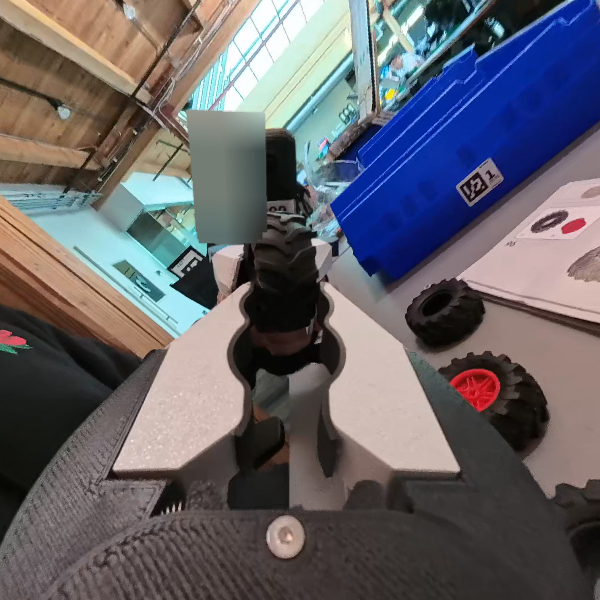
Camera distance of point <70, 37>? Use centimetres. 302.7
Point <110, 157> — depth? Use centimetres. 475.3
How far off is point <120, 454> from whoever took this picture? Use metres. 0.062
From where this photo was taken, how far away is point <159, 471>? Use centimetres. 6.0
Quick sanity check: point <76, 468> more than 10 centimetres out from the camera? No
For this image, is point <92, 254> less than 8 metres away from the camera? Yes
